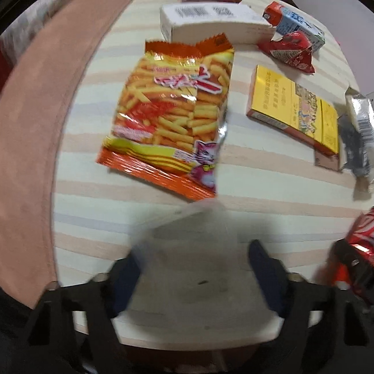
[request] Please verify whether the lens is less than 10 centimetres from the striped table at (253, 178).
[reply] No
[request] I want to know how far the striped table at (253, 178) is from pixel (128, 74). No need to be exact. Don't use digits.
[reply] Twenty centimetres
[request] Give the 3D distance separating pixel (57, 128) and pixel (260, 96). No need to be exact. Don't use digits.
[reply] Twenty-five centimetres
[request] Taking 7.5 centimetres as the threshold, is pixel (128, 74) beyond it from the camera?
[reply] Yes
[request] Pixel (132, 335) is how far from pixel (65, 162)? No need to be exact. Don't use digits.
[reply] Twenty-four centimetres
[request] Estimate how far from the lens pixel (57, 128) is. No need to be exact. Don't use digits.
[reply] Seventeen centimetres
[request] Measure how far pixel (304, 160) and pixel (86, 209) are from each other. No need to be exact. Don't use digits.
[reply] Twenty-eight centimetres
